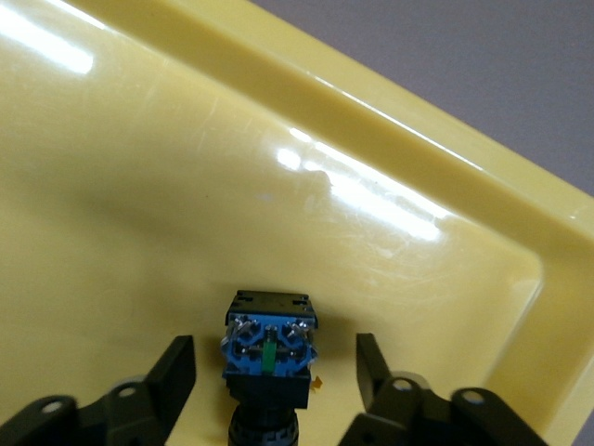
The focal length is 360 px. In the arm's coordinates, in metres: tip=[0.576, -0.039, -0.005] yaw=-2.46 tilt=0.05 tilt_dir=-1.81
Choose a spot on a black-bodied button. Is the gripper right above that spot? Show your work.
Black-bodied button: at (268, 358)
Going straight down, the gripper lands at: (275, 355)
Offset right in the picture ≈ -0.002 m
Offset up in the picture ≈ 0.012 m
Picture right, in the arm's axes = (cos(yaw), sin(yaw)) = (cos(-2.46), sin(-2.46)) = (-0.777, -0.630)
Picture up, in the arm's axes = (-sin(yaw), cos(yaw)) = (0.630, -0.777)
Move = offset right × picture right + offset up × picture up = -0.002 × (-0.777, -0.630) + 0.012 × (0.630, -0.777) = (0.009, -0.008) m
Goal = tip + move = (0.576, -0.039) + (0.009, -0.008) = (0.585, -0.047) m
Distance to move = √(0.009² + (-0.008)²) = 0.012 m
Lined up (within 0.02 m)? 0.012 < 0.02, so yes
